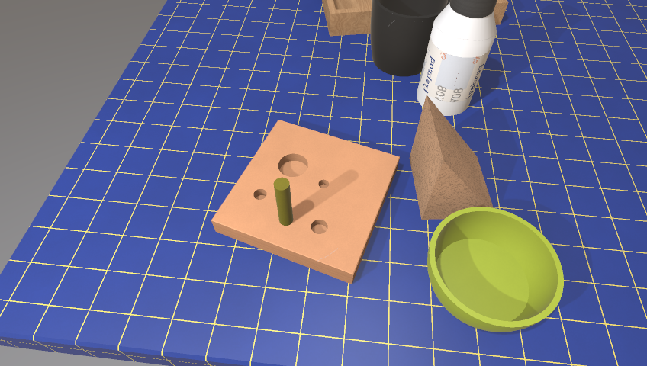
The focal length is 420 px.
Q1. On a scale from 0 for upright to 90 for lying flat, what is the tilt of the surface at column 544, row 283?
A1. 13°

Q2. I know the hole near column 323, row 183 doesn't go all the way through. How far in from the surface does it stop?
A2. 5 millimetres

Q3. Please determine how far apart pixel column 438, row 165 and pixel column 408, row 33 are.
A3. 139 millimetres

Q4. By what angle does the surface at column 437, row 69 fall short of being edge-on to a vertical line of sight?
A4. 0°

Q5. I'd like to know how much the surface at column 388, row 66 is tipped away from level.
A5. 79°

